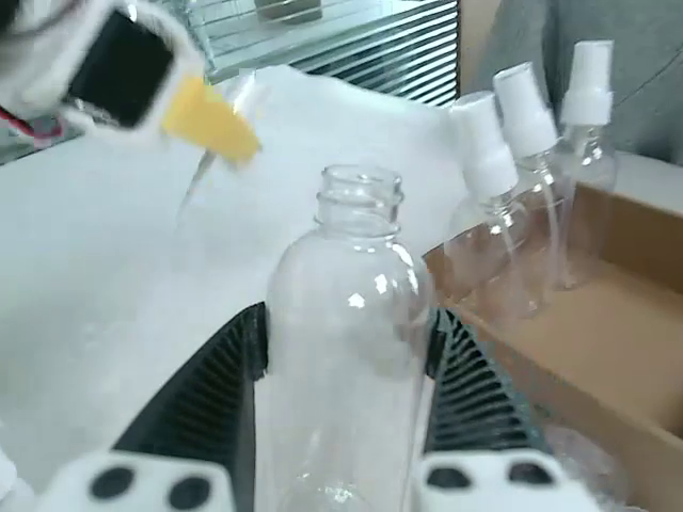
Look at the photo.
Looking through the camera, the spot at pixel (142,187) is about 0.484 meters away.
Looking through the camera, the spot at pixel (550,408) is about 0.224 meters away.
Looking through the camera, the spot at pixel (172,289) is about 0.353 meters away.
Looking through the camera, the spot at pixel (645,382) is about 0.258 meters away.
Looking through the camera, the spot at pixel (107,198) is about 0.471 meters away.
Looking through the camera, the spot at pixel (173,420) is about 0.087 meters away.
